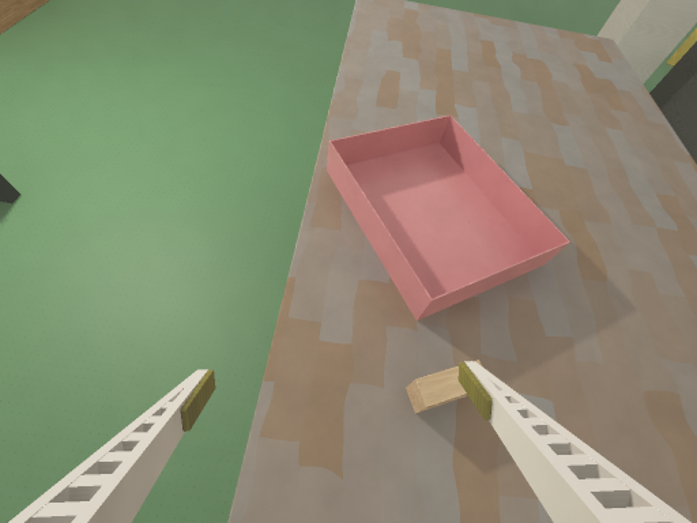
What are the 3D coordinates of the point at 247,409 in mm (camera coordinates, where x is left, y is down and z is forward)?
(291, 424, 969)

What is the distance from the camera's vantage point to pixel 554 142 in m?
0.701

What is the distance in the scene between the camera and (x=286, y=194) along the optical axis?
1425 mm

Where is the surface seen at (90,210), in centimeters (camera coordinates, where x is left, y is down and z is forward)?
(97.0, -19.2, 126.9)

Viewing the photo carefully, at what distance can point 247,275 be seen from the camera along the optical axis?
1198 mm

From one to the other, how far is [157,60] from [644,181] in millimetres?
2204

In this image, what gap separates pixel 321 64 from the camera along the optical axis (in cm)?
200.0

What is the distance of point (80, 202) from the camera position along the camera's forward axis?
1284mm

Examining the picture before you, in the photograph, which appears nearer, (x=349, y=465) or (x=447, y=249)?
(x=349, y=465)

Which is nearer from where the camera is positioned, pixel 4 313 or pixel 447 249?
pixel 447 249

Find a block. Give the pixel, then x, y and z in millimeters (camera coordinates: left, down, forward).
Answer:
[436, 390], at (-94, 137, 360)

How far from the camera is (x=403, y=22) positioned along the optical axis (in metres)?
0.920

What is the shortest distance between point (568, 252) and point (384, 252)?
31.1cm

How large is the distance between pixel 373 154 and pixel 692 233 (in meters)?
0.583

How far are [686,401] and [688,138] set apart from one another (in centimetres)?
204.8

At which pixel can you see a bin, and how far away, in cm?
(440, 211), 55.4 cm

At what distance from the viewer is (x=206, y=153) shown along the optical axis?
4.918 feet

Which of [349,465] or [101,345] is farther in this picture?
[101,345]

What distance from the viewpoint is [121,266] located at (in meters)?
1.162
